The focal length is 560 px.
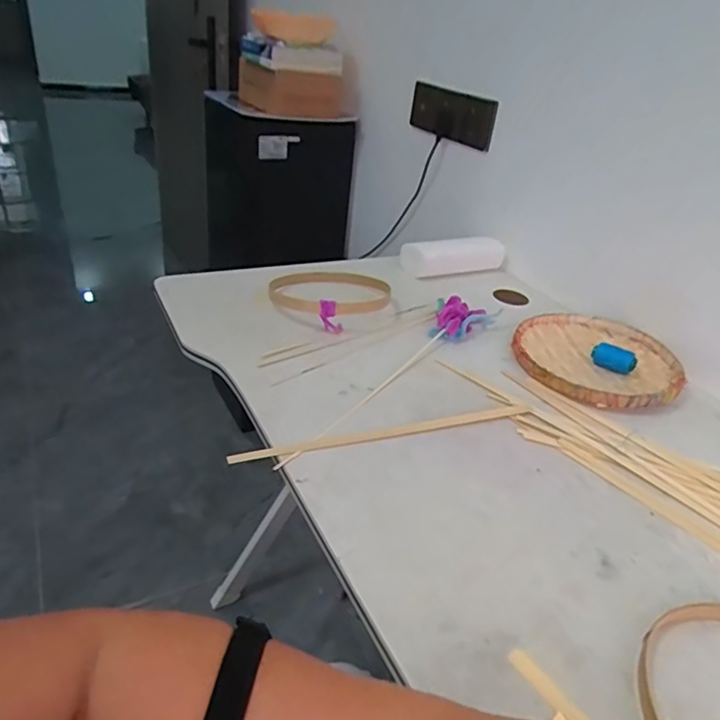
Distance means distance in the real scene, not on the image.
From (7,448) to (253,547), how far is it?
0.831 metres

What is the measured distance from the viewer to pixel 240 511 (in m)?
1.422

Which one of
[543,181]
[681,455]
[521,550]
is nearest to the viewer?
[521,550]

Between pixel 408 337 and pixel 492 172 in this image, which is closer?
pixel 408 337

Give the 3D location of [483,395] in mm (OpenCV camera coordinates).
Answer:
(146, 42, 655)

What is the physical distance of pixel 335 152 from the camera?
1410 millimetres

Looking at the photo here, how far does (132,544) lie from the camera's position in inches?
50.82

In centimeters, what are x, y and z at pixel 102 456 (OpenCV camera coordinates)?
(-71.0, 26.5, 152.6)

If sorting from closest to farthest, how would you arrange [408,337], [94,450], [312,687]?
[312,687]
[408,337]
[94,450]

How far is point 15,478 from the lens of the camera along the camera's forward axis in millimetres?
1475

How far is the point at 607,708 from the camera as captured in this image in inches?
14.35

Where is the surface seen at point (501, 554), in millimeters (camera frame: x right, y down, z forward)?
(116, 160, 456)

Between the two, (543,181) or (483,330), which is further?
(543,181)

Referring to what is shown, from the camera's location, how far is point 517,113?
3.157ft

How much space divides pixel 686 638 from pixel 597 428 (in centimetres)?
25.3

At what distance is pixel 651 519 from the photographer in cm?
51.6

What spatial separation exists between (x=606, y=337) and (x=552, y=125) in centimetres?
38.6

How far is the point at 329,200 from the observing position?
1.530m

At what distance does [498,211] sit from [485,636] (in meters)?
0.873

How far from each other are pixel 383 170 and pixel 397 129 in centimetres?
11.6

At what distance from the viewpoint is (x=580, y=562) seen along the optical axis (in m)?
0.461

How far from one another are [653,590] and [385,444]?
0.258 m

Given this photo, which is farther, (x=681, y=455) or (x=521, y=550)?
(x=681, y=455)
